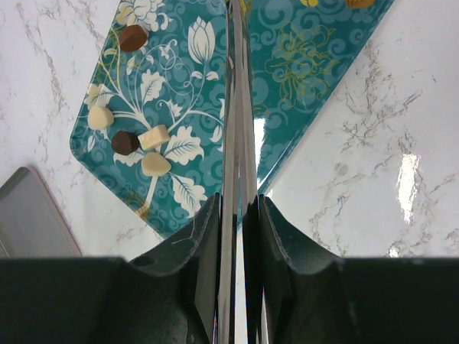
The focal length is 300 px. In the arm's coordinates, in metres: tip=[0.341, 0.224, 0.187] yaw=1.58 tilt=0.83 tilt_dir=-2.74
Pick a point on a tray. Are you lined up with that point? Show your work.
Tray: at (307, 40)
Spot straight below the gripper: (306, 162)
Gap right in the image ≈ 0.000 m
Gap up in the image ≈ 0.120 m
Image right, in the arm's axes = (cos(yaw), sin(yaw)) = (cos(1.58), sin(1.58)) = (-0.009, 1.000)
Image up, in the arm's axes = (-sin(yaw), cos(yaw)) = (-1.000, -0.009)
Move = gap right * image right + gap up * image up = 0.000 * (-0.009, 1.000) + 0.120 * (-1.000, -0.009) = (-0.120, -0.001) m
New position = tip + move = (0.341, 0.224) + (-0.120, -0.001) = (0.221, 0.223) m
Length of the move = sqrt((-0.120)^2 + (-0.001)^2) = 0.120 m
Lined up (within 0.02 m)? 0.120 >= 0.02, so no
